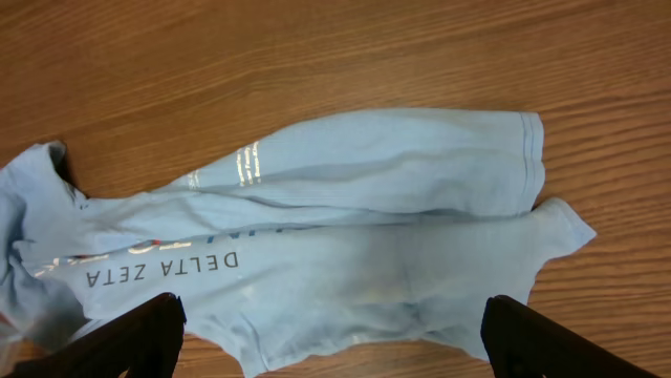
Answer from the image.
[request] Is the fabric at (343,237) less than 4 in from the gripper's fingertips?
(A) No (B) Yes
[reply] A
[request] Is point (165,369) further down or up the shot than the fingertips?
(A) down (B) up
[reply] A
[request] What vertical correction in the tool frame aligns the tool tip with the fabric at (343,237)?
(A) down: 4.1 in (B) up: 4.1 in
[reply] A
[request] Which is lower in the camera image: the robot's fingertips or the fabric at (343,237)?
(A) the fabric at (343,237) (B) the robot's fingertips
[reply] B
